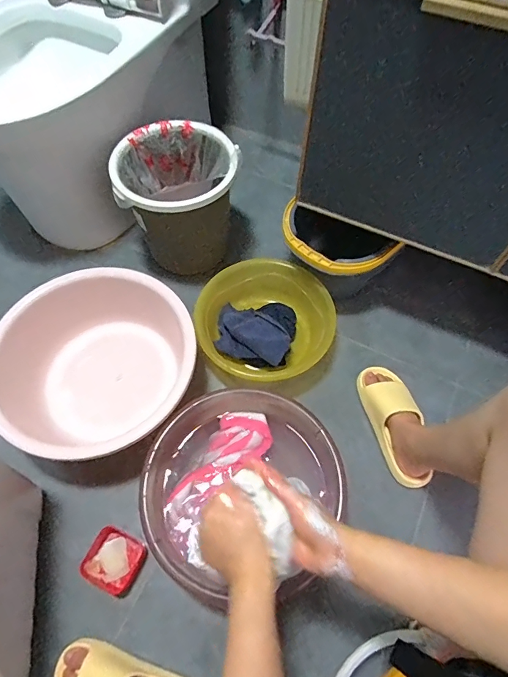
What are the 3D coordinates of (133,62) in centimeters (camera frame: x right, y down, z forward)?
(-25.7, -59.1, 85.6)

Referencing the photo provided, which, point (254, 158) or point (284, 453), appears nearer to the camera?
point (284, 453)

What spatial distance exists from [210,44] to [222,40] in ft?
0.119

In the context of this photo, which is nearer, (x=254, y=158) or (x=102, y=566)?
(x=102, y=566)

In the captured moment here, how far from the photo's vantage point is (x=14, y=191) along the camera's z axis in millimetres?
901

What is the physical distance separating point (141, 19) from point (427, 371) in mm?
966

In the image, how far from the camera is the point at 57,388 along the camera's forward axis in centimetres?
83.5

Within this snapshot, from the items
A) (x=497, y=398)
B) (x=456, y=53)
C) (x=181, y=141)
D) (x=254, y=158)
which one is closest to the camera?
(x=497, y=398)

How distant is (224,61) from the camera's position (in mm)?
1055

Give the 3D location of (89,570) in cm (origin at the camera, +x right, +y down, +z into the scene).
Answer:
(-28.4, 39.9, 69.0)

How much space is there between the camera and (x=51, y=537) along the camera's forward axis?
717mm

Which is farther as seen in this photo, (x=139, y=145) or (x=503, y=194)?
(x=139, y=145)

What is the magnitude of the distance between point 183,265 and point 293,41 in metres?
0.520

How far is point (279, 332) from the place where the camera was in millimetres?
879

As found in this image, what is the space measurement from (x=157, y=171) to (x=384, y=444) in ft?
2.535

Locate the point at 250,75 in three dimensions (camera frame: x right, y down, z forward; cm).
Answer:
(-0.9, -70.9, 107.9)

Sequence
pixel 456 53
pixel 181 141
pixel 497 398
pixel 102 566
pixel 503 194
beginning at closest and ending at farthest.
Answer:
pixel 497 398 < pixel 456 53 < pixel 503 194 < pixel 102 566 < pixel 181 141

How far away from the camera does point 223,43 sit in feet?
3.362

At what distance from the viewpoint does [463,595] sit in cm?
35.4

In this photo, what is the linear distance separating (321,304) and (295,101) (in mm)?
393

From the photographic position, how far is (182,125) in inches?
34.59

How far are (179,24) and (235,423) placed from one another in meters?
0.867

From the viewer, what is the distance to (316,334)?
0.881m
